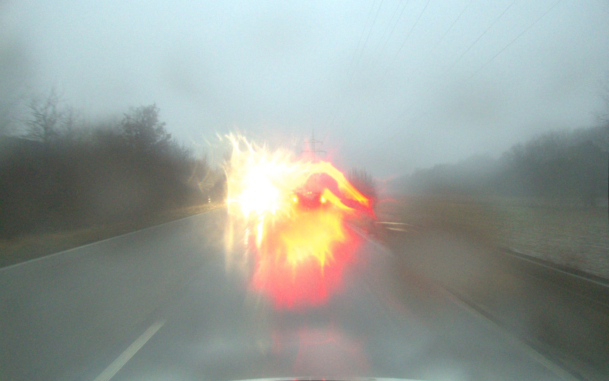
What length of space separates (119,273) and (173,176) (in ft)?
114

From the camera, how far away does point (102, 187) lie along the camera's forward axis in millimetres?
26111

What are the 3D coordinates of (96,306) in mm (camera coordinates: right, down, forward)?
(-2757, 1473, 6638)

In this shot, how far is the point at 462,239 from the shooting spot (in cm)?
1047

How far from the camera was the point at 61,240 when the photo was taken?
47.4ft

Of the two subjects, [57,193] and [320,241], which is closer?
[320,241]

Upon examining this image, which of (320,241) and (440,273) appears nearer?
(440,273)

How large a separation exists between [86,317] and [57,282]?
284cm

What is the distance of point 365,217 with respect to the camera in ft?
77.1

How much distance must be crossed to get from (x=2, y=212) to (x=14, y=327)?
42.1ft

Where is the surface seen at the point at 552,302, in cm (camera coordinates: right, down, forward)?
(323, 145, 681)

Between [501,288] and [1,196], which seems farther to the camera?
[1,196]

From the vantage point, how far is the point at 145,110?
36.4 m

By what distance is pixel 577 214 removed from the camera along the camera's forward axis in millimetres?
6326

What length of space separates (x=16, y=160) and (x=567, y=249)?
850 inches

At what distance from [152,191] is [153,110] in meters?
5.65

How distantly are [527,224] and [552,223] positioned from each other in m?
0.40

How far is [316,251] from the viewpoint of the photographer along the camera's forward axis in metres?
19.9

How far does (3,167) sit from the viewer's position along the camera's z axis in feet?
63.5

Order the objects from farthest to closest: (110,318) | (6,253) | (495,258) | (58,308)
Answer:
(6,253)
(495,258)
(58,308)
(110,318)

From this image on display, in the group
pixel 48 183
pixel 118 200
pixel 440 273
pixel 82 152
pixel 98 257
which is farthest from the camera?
pixel 118 200

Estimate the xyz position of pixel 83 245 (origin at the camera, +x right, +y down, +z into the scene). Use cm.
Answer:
(-595, 146, 1351)

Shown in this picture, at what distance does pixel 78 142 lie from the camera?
81.2 feet
